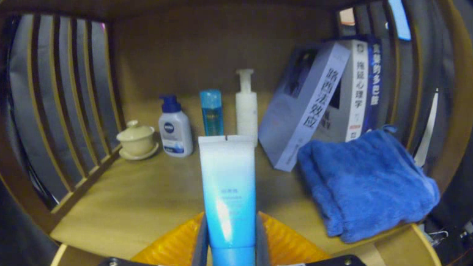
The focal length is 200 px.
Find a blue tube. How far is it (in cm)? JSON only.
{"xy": [226, 151], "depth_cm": 13.2}
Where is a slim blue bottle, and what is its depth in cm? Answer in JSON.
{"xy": [210, 96], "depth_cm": 35.3}
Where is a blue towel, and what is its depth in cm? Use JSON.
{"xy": [376, 192], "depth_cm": 17.2}
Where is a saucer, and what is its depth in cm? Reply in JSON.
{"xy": [122, 152], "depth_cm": 38.0}
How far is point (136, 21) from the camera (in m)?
0.339
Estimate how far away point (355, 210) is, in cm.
16.4
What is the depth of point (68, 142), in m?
0.240
